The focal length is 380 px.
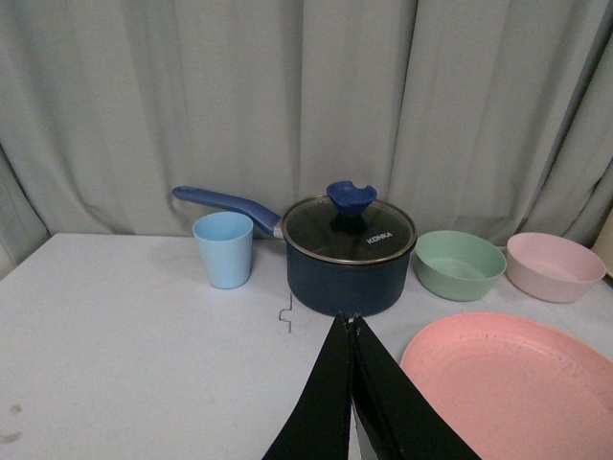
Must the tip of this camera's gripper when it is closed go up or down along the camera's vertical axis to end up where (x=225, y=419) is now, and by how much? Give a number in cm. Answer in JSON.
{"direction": "down", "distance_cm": 15.1}

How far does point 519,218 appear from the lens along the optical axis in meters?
0.572

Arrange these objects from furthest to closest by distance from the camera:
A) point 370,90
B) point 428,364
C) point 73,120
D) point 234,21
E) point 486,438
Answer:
point 73,120, point 370,90, point 234,21, point 428,364, point 486,438

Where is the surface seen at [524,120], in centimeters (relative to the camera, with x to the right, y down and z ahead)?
(28.7, -15.2, 49.9)

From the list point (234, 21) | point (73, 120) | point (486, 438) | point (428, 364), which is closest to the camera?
point (486, 438)

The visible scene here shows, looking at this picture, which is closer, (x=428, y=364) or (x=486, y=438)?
(x=486, y=438)

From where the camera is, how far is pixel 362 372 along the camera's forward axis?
0.255ft

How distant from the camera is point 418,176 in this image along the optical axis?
0.536m

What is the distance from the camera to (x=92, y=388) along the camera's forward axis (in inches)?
15.14

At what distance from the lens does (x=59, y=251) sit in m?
0.592

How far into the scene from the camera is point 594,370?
38.5 cm

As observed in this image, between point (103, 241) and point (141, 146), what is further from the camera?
point (103, 241)

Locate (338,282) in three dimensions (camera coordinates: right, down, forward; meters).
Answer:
(0.037, 0.053, 0.441)

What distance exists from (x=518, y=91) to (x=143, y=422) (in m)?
0.564

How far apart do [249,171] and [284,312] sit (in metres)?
0.203

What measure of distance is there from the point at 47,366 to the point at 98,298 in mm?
110

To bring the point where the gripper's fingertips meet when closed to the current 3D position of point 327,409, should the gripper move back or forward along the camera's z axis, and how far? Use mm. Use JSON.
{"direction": "back", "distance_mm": 35}

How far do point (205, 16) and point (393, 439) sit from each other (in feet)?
1.555

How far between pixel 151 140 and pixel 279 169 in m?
0.175

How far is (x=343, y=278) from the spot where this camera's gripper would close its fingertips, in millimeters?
338

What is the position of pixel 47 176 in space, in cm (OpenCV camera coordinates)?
(-37.4, -8.5, 54.8)

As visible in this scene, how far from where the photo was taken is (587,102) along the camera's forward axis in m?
0.477

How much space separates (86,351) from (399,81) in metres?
0.484

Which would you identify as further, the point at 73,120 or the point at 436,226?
the point at 436,226

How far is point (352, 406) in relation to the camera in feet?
0.283

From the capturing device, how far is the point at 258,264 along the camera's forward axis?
56.9 cm

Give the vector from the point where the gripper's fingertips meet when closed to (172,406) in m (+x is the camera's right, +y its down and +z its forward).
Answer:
(-0.138, 0.144, 0.266)
